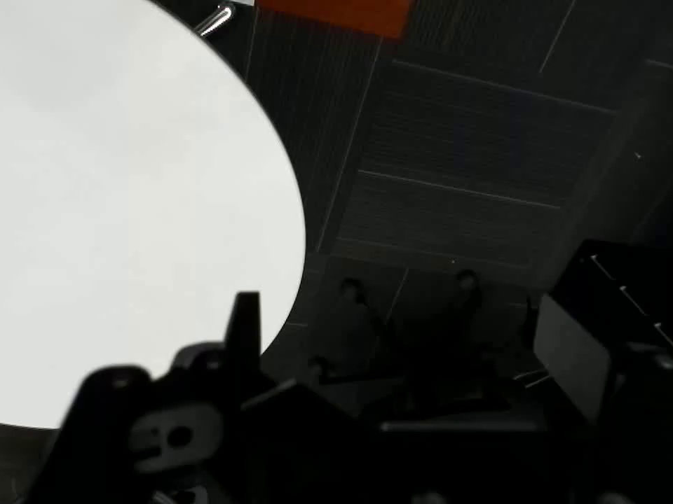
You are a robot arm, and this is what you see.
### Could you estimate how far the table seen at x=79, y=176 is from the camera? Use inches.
20 inches

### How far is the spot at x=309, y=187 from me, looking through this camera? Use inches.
57 inches

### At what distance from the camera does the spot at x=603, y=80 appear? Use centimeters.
139 centimeters

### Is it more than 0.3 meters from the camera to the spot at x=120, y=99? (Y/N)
Y

